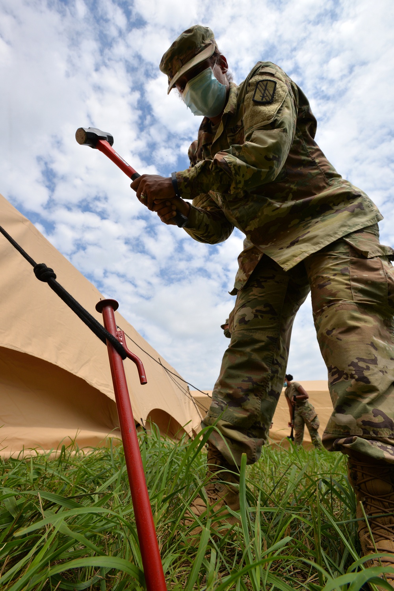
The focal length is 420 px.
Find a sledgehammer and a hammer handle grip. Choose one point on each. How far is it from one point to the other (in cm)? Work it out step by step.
Sledgehammer: at (113, 155), depth ≈ 133.0 cm
Hammer handle grip: at (131, 172), depth ≈ 129.3 cm
Offset across the image ≈ 9.1 cm
Depth offset = 133.0 - 129.3 = 3.7 cm
Straight-line distance = sqrt(offset across the image^2 + depth offset^2) = sqrt(9.1^2 + 3.7^2) = 9.8 cm
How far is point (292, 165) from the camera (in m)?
1.178
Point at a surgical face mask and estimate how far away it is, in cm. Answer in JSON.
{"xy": [205, 94], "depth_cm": 132.7}
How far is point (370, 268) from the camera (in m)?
0.986
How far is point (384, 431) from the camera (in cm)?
84.1
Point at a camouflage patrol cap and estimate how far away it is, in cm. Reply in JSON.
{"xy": [187, 52], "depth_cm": 134.5}
